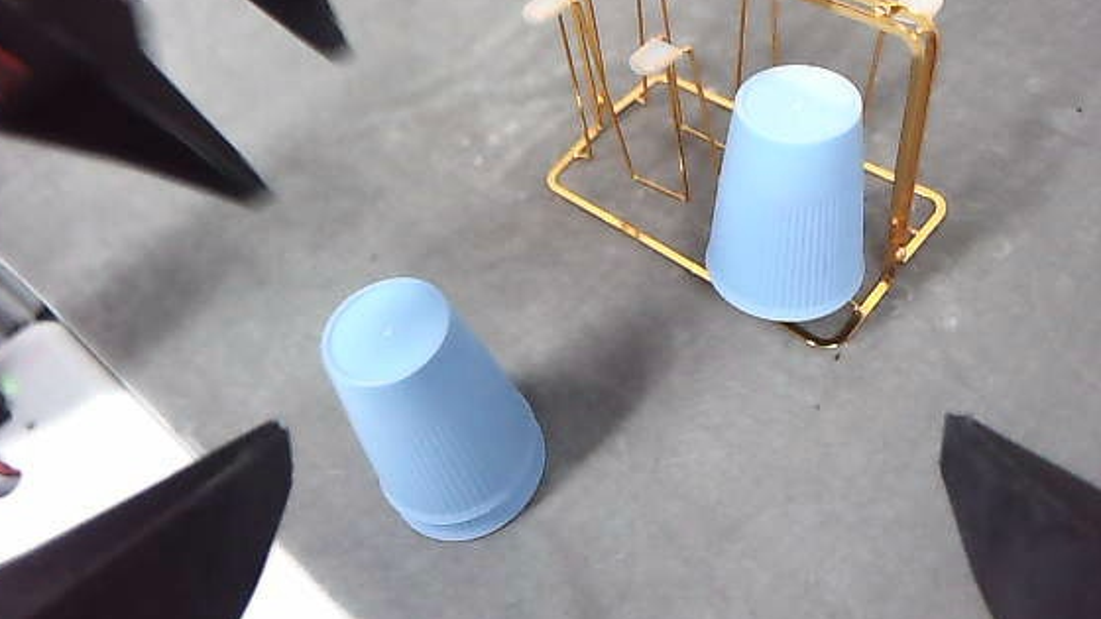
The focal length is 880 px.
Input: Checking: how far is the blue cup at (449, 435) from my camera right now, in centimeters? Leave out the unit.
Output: 38.8
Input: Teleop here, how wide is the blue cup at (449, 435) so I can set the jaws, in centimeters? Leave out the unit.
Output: 6.9
